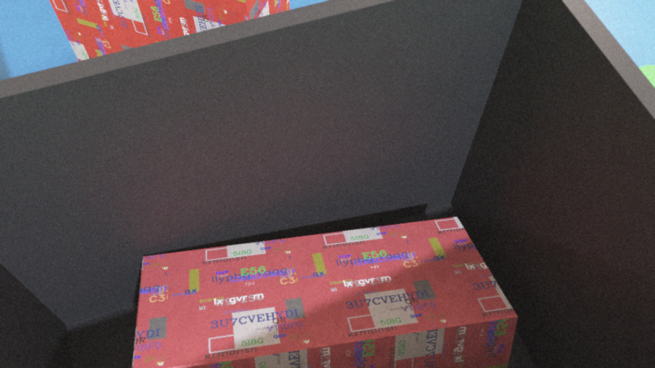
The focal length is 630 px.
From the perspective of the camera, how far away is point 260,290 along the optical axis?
13.68 inches

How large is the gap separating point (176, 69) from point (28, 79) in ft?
0.186

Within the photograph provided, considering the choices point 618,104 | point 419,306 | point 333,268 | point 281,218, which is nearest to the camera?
point 618,104

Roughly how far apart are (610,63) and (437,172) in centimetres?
17.6

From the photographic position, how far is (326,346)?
0.314 metres

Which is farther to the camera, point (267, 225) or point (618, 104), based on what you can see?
point (267, 225)

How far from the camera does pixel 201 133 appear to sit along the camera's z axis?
30.0 cm

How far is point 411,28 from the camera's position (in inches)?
11.38

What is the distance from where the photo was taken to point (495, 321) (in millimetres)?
327

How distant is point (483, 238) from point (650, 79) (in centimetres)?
14.3

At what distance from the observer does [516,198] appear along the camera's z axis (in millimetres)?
365

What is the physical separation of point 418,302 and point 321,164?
0.094m

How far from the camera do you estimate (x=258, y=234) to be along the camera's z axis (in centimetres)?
40.5

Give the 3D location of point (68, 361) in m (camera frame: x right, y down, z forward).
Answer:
(-0.165, 0.113, 0.399)

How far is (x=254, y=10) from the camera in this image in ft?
1.313

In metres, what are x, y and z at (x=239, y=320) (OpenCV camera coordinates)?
(-0.046, 0.072, 0.328)

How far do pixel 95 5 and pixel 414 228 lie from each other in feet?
0.880

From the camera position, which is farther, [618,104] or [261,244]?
[261,244]

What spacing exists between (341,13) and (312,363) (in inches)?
6.78

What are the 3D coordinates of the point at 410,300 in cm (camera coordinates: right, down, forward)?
(4.5, 6.3, 33.9)

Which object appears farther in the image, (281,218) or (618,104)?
(281,218)

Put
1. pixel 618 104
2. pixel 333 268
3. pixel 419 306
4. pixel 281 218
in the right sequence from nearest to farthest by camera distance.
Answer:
pixel 618 104 < pixel 419 306 < pixel 333 268 < pixel 281 218

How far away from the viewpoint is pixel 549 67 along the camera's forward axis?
11.60 inches
